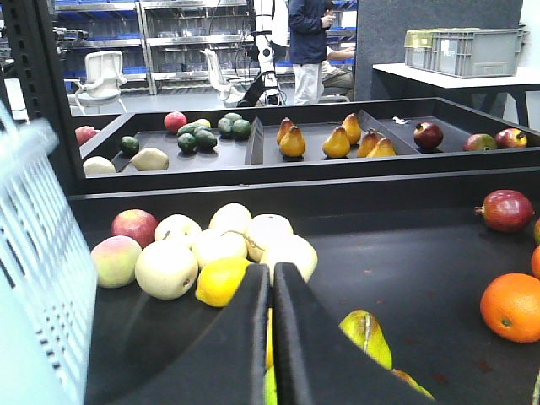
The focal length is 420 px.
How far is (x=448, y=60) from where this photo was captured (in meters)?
2.16

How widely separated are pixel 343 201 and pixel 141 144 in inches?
32.04

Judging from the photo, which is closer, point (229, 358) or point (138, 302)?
point (229, 358)

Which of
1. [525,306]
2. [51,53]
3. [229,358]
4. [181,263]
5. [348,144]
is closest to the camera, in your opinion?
[229,358]

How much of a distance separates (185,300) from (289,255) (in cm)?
16.5

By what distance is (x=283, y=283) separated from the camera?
4.00 inches

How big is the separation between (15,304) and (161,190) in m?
0.57

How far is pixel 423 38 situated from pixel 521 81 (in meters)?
0.65

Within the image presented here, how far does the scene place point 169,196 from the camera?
80.1 centimetres

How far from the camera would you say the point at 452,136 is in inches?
51.88

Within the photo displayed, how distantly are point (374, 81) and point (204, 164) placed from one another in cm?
216.9

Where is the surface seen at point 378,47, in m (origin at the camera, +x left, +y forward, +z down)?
(-0.765, 2.916, -0.994)

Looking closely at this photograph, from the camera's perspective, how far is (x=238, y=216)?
705mm

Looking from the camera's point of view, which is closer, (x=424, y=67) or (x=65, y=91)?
(x=65, y=91)

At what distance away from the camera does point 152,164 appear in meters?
1.05

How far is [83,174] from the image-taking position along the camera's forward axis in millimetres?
880

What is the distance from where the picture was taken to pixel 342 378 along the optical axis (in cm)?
6.5

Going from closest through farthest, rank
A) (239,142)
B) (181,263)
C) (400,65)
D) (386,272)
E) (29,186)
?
(29,186) < (181,263) < (386,272) < (239,142) < (400,65)

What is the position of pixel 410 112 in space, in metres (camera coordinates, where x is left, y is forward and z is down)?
(-0.535, 1.578, -0.293)

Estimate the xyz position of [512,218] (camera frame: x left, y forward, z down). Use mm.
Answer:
(-407, 701, 47)

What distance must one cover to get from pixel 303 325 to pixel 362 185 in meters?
0.75

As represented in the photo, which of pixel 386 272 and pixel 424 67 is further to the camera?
pixel 424 67

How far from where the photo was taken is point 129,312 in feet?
1.91
